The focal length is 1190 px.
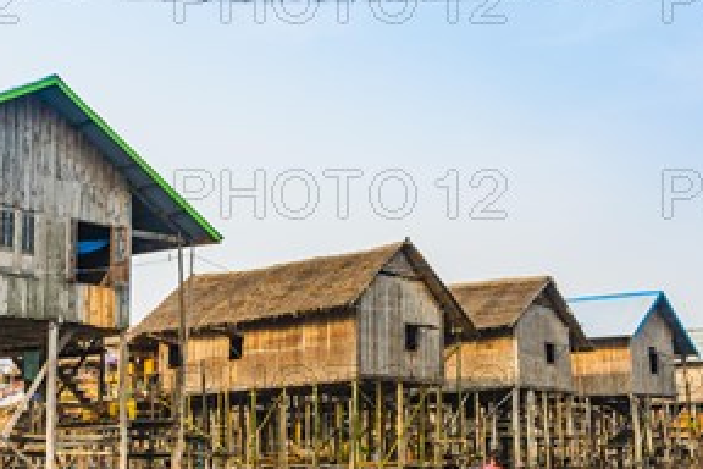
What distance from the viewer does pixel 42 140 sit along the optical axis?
22.1 meters

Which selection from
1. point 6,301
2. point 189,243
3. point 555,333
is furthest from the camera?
point 555,333

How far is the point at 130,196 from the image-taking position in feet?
77.8

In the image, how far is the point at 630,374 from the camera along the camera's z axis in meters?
44.2

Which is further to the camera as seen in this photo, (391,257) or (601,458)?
(601,458)

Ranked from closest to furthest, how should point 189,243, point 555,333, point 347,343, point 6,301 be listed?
1. point 6,301
2. point 189,243
3. point 347,343
4. point 555,333

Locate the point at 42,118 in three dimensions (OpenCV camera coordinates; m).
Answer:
(-5.65, -2.12, 22.14)

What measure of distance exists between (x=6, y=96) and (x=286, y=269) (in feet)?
51.9

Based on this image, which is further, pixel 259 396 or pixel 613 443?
pixel 613 443

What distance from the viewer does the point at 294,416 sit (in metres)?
39.3

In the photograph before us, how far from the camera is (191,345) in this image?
3746 centimetres

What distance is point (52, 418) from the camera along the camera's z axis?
2215 cm

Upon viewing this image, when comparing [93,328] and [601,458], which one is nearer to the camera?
[93,328]

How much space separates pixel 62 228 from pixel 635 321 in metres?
27.9

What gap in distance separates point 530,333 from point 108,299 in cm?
1977

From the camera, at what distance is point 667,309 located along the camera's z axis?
46758 millimetres

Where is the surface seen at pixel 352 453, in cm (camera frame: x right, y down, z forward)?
(4, 578, 3123)

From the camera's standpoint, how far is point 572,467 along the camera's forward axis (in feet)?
150

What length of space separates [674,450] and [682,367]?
4915 millimetres

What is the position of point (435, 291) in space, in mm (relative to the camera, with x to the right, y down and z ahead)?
(2525, 1720, 35293)

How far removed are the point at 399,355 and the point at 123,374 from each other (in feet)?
39.9

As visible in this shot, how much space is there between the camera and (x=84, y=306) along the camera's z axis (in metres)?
22.5

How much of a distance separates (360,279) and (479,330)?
25.9 ft
